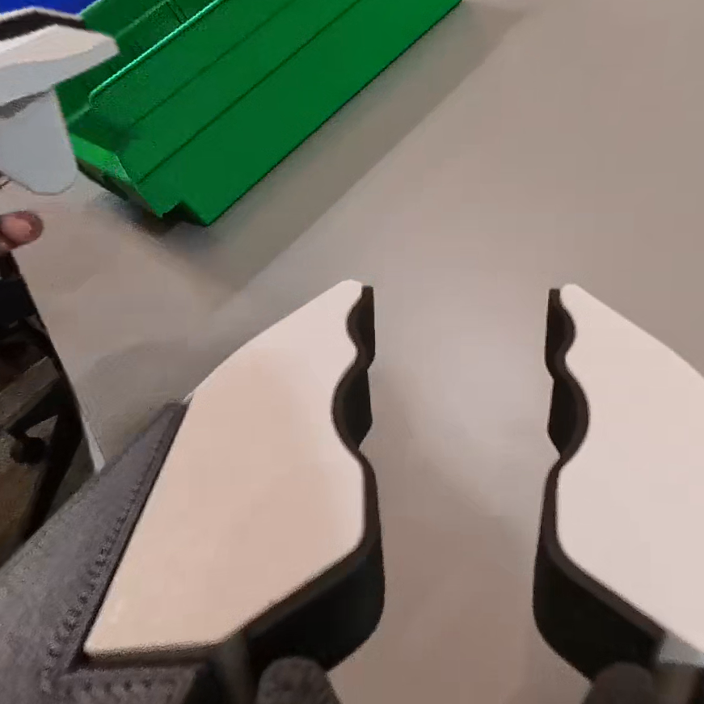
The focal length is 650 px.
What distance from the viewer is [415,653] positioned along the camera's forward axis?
7.81 inches

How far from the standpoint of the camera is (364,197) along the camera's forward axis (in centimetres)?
37.4

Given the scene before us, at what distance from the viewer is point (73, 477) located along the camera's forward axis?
5.187ft

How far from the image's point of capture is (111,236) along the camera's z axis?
1.657 feet

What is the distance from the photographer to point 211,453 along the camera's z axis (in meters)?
0.091

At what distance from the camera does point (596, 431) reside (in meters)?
0.086

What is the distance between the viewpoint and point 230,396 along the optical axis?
0.101 m

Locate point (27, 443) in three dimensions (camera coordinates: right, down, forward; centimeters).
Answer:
(-73.4, 20.6, 169.2)

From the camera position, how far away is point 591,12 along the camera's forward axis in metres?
0.381

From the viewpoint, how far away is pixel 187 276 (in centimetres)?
41.2
